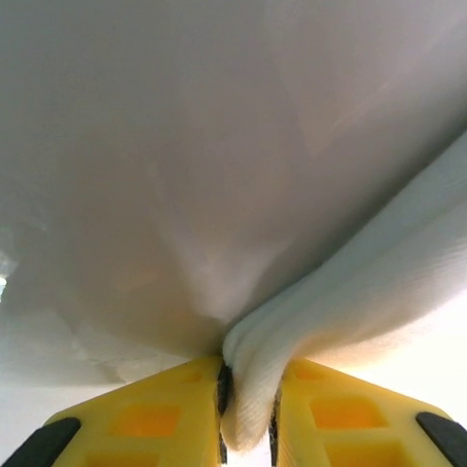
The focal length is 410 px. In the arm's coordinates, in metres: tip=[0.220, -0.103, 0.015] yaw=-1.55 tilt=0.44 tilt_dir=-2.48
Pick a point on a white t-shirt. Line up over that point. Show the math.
White t-shirt: pixel (395, 275)
Where the gripper would land: (247, 373)
Gap right in the picture ≈ 0.025 m
Gap up in the picture ≈ 0.035 m
Picture right, in the arm's axes = (cos(yaw), sin(yaw)) = (cos(-1.55), sin(-1.55)) = (0.021, -1.000)
Picture up, in the arm's axes = (-sin(yaw), cos(yaw)) = (1.000, 0.021)
Move = gap right × picture right + gap up × picture up = 0.025 × (0.021, -1.000) + 0.035 × (1.000, 0.021) = (0.036, -0.024) m
Goal = tip + move = (0.220, -0.103) + (0.036, -0.024) = (0.256, -0.127) m
Distance to move = √(0.036² + (-0.024)²) = 0.043 m
Lined up to begin with (within 0.02 m)? 0.043 ≥ 0.02, so no
